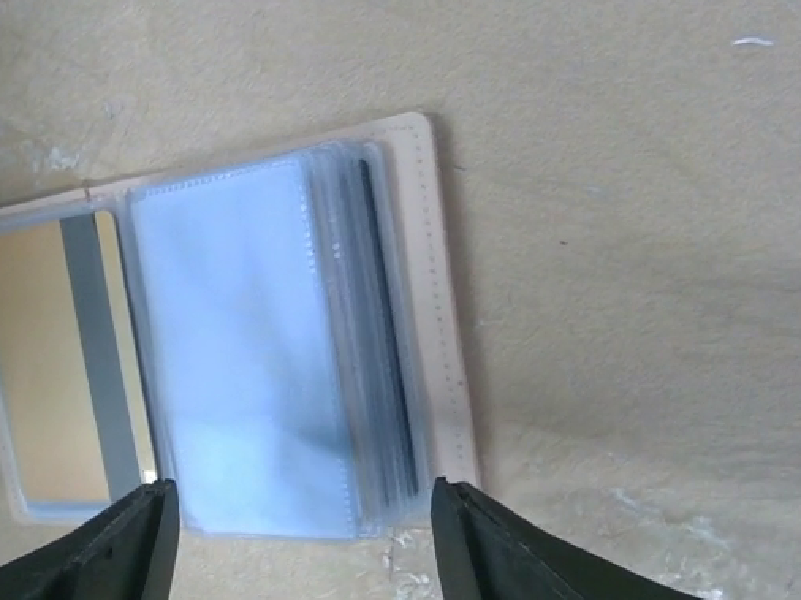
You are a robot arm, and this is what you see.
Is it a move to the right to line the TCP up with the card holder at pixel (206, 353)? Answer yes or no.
No.
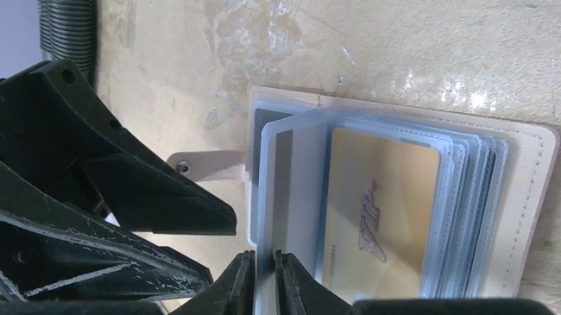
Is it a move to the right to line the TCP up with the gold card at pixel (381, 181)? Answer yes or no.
Yes.
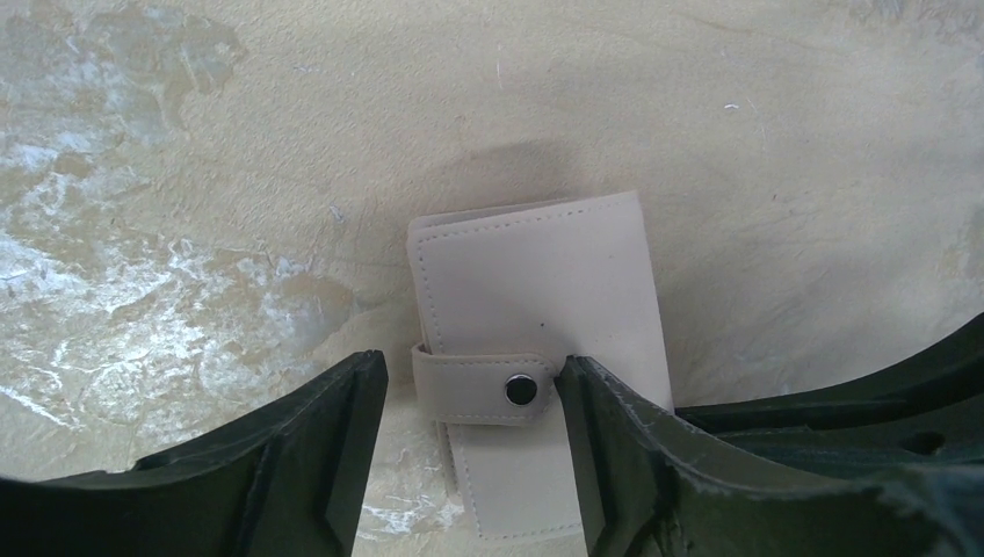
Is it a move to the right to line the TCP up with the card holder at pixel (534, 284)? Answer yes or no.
Yes.
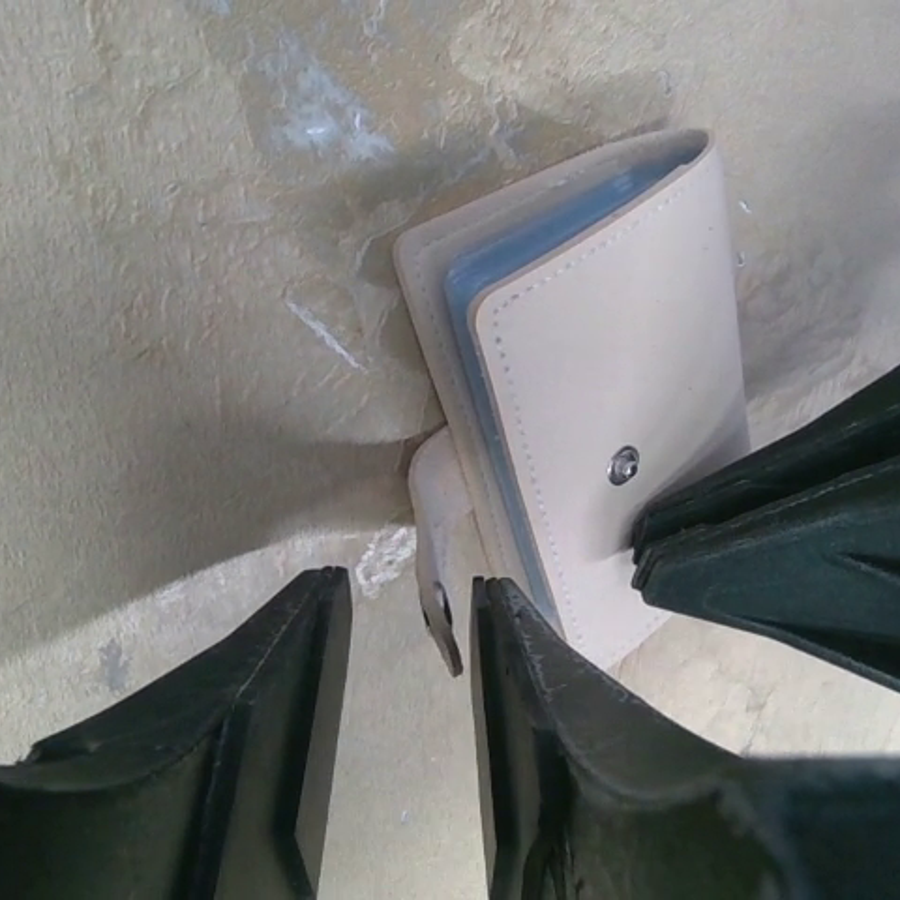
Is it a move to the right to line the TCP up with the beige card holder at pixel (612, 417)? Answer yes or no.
Yes.
